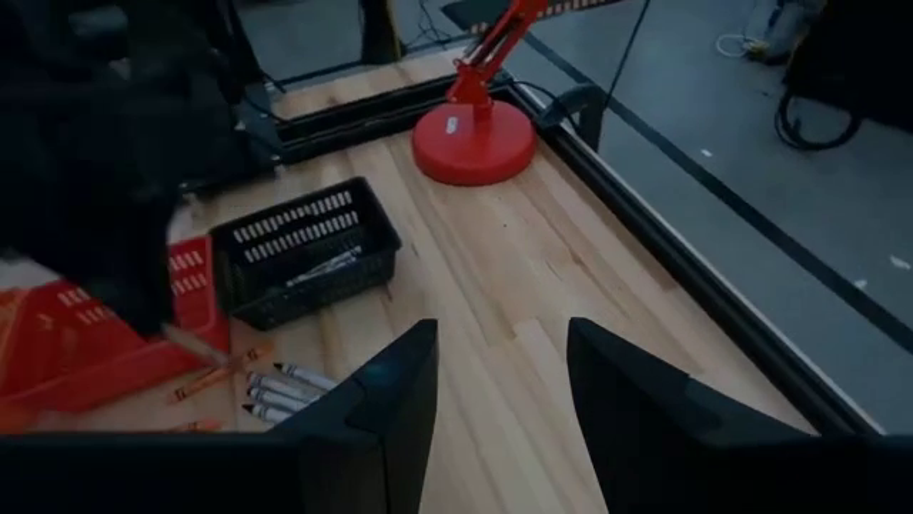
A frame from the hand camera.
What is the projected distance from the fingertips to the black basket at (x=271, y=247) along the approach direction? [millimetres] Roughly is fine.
Around 345mm.
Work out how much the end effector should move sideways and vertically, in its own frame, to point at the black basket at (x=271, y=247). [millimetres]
203mm to the left, 98mm down.
